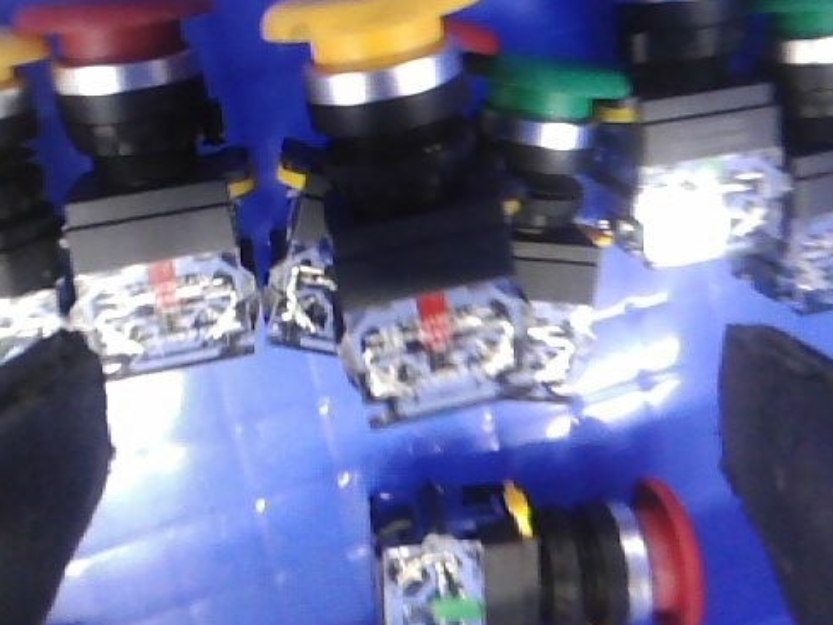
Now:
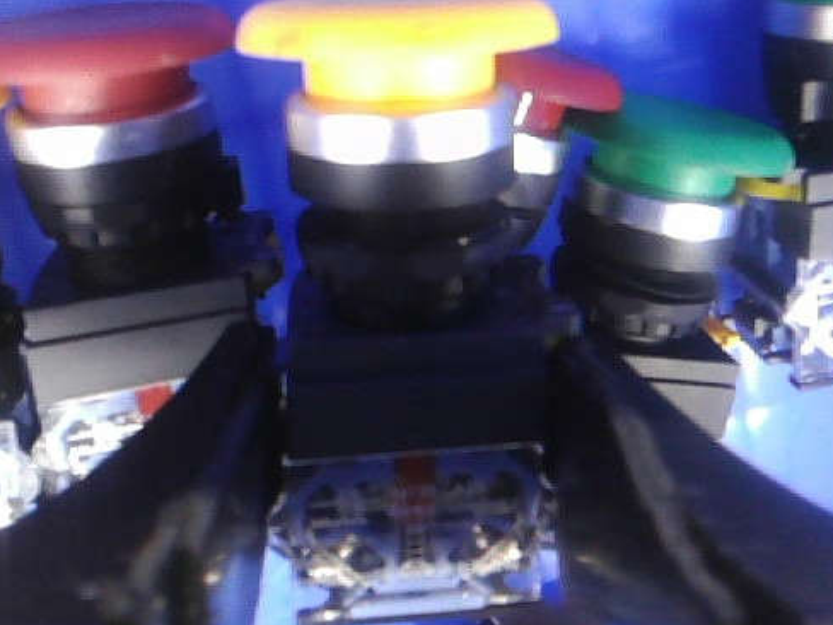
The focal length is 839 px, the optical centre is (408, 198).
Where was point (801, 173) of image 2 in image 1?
[637, 100]
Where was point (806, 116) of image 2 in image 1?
[637, 59]
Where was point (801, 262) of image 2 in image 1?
[643, 169]
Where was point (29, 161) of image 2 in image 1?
[68, 92]
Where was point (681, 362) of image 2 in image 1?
[556, 246]
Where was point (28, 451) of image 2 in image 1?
[66, 313]
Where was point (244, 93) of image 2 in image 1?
[223, 58]
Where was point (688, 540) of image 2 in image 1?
on the gripper
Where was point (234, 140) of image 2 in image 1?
[216, 95]
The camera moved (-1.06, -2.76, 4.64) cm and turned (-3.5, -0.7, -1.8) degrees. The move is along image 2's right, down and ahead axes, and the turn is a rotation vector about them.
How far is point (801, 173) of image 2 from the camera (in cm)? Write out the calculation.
Match in image 1: (637, 100)
Lens distortion: small
Corrected for the turn = (637, 100) rotated by (3.5, 0.7, 1.8) degrees = (654, 55)
Parallax in x = 654 - 801 = -147 px
Pixels from centre = 654 - 408 = 246 px
Depth = (focal length × move right - pixels from centre × move ahead) / parallax = (839 × (-1.06) - 246 × 4.64) / (-147) = (-889.34 - 1141.44) / (-147) = -2030.78 / (-147) = 13.8 cm
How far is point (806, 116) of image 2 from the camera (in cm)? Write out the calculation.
Match in image 1: (637, 59)
Lens distortion: small
Corrected for the turn = (637, 59) rotated by (3.5, 0.7, 1.8) degrees = (656, 13)
Parallax in x = 656 - 806 = -150 px
Pixels from centre = 656 - 408 = 248 px
Depth = (focal length × move right - pixels from centre × move ahead) / parallax = (839 × (-1.06) - 248 × 4.64) / (-150) = (-889.34 - 1150.72) / (-150) = -2040.06 / (-150) = 13.6 cm
